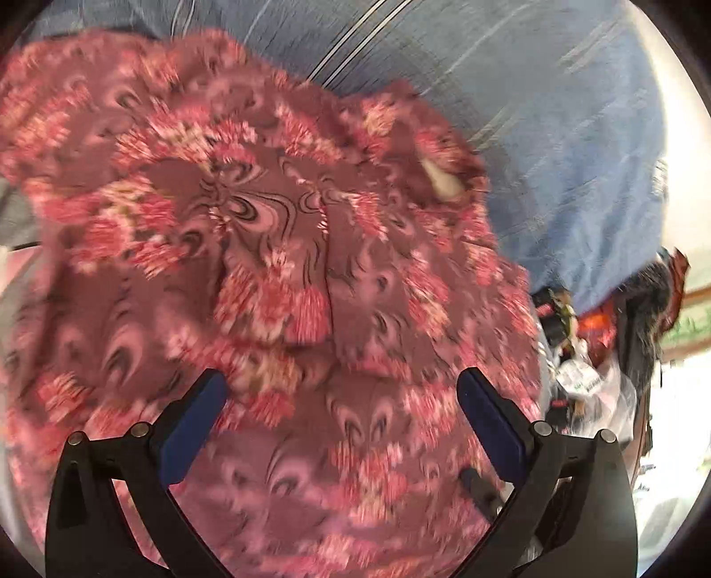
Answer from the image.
Looking through the camera, the spot at (399, 216) is about 8.6 inches away.
Along the camera's viewing axis, the spot at (227, 153) is 5.4 inches out.
Looking through the camera, the spot at (427, 336) is about 7.5 inches away.
